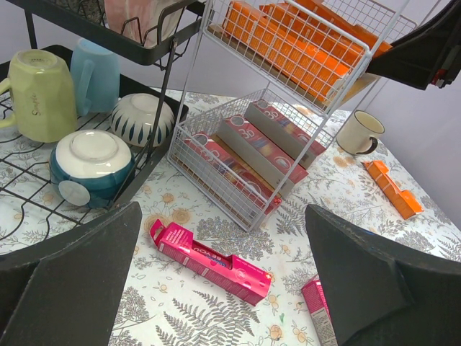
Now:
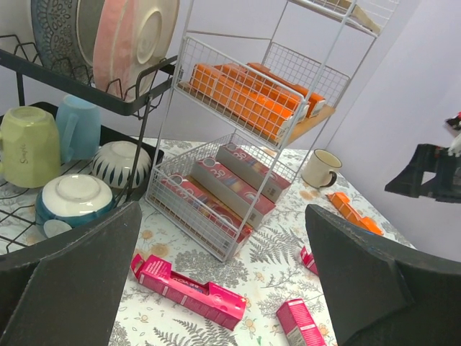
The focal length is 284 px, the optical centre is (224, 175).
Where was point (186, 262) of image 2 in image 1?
[208, 229]
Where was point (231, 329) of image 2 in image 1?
[253, 305]
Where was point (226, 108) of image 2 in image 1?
[265, 59]
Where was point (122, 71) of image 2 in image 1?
[142, 8]
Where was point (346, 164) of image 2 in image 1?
[389, 130]
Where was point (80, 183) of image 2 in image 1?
[96, 141]
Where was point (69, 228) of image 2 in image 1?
[85, 191]
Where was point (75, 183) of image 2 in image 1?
[90, 141]
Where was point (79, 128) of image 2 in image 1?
[96, 77]
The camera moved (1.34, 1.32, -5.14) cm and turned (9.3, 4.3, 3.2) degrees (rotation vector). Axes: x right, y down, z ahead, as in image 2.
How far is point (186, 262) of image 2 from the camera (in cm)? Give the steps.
In image 1: (208, 229)
Lens distortion: small
Corrected for the turn = (208, 229) rotated by (-9.3, -4.3, -3.2) degrees = (190, 281)
Parallax in y = 281 - 262 = 19 px
Pixels from centre = 281 - 175 = 106 px
Depth = (focal length * move down - pixels from centre * move ahead) / parallax = (284 * 1.32 - 106 * (-5.14)) / 19 = (374.88 - (-544.84)) / 19 = 919.72 / 19 = 48.4 cm
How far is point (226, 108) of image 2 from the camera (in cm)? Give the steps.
In image 1: (265, 59)
Lens distortion: small
Corrected for the turn = (265, 59) rotated by (-9.3, -4.3, -3.2) degrees = (237, 109)
Parallax in x = 237 - 226 = 11 px
Pixels from centre = 237 - 224 = 13 px
Depth = (focal length * move right - pixels from centre * move ahead) / parallax = (284 * 1.34 - 13 * (-5.14)) / 11 = (380.56 - (-66.82)) / 11 = 447.38 / 11 = 40.7 cm
